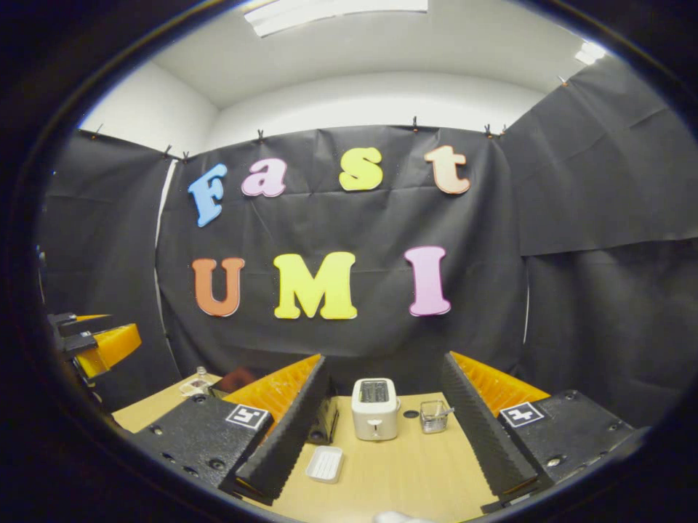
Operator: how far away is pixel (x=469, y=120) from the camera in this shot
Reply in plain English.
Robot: Pixel (x=469, y=120) sits about 0.949 meters away.
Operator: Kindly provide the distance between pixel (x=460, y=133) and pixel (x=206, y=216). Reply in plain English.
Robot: Around 1.402 meters, point to point.
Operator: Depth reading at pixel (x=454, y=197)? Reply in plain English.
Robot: That's 0.911 meters.
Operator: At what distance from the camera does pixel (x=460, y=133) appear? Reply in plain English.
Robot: Depth: 0.938 meters.
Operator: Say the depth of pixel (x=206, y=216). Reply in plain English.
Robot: About 1.012 meters.
